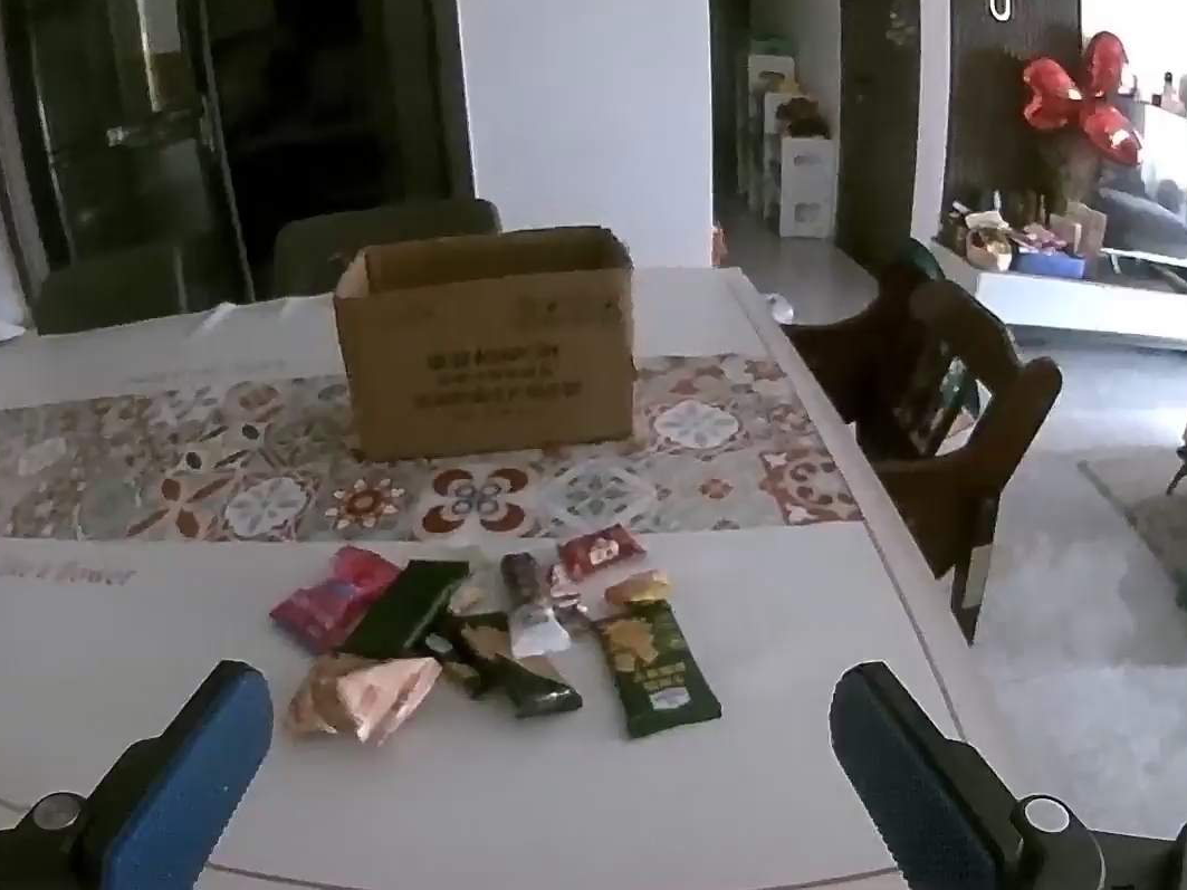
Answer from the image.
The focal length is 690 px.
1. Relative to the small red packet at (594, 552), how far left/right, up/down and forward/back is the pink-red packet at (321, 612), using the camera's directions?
left: 171 millimeters, down: 36 millimeters, back: 31 millimeters
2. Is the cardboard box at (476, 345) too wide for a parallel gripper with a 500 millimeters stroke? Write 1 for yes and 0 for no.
0
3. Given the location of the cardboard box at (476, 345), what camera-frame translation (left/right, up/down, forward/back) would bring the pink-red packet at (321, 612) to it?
right: 86 millimeters, up: 181 millimeters, forward: 107 millimeters
